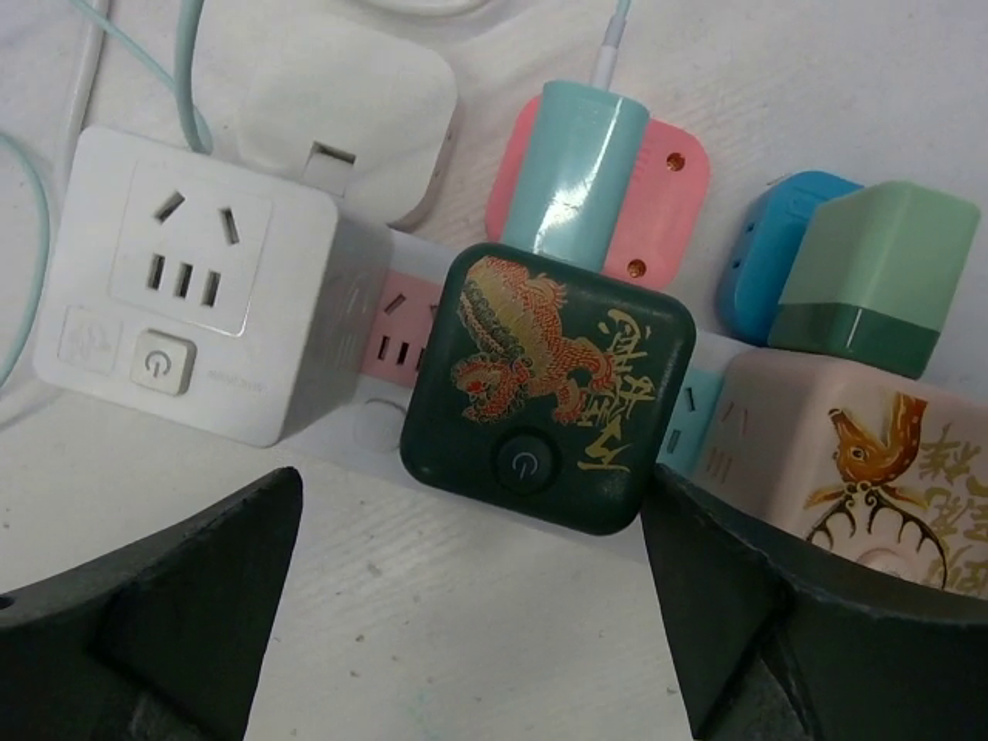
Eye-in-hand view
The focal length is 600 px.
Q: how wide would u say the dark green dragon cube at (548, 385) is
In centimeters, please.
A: Somewhere near 5.5 centimeters.
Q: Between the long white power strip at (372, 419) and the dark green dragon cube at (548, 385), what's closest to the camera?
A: The dark green dragon cube is closest.
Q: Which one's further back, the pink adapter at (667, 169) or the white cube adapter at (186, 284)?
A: That would be the pink adapter.
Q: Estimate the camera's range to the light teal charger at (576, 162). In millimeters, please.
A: 143 millimeters or so.
